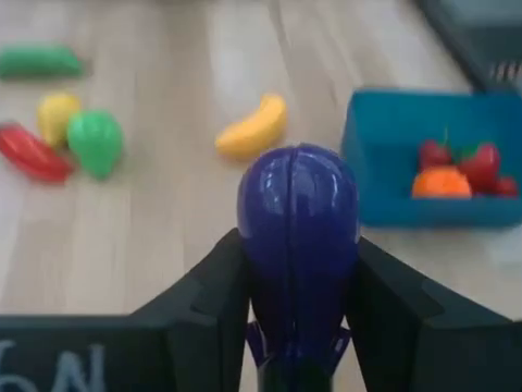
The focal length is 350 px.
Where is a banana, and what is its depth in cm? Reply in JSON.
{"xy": [249, 136], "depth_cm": 35.7}
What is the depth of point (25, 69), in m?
0.400
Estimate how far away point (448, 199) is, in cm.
29.2
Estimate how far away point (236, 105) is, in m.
0.416
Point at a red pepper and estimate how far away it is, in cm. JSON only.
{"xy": [26, 151], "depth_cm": 32.8}
